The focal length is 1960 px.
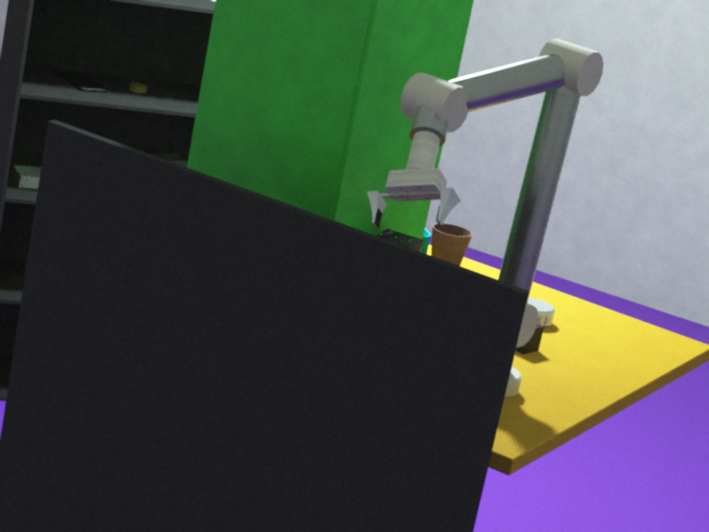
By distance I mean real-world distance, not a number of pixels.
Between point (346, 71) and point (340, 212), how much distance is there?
25.1cm

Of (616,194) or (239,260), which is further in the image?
(616,194)

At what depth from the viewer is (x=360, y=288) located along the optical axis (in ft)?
10.255

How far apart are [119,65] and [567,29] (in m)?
2.158

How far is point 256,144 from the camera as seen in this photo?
3527mm

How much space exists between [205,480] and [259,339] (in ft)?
0.932

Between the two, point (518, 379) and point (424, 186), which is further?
point (518, 379)

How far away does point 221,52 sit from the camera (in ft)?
11.659

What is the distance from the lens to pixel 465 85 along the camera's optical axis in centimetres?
322.5

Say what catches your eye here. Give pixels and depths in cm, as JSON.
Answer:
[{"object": "cup", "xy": [450, 242], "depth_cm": 408.7}]

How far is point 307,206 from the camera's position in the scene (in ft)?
11.383

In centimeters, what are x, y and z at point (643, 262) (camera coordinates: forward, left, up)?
(667.8, -98.6, 1.1)

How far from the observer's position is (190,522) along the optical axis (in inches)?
133.09

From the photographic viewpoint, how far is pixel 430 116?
318.1cm

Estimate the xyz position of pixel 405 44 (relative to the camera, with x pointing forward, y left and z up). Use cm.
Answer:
(342.6, -8.9, 38.7)

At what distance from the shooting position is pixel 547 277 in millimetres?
6804

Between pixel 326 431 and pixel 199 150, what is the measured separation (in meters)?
0.678
